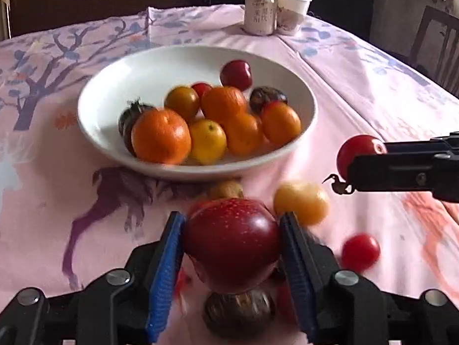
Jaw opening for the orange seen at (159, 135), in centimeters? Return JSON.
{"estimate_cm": 4.6}
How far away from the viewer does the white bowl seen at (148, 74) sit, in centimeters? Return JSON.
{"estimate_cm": 38.4}
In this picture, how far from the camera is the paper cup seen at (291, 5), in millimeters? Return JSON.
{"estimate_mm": 563}
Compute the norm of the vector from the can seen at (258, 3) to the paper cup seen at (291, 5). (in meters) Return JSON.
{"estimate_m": 0.068}
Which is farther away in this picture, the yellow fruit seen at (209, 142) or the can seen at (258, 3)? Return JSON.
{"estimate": "can"}
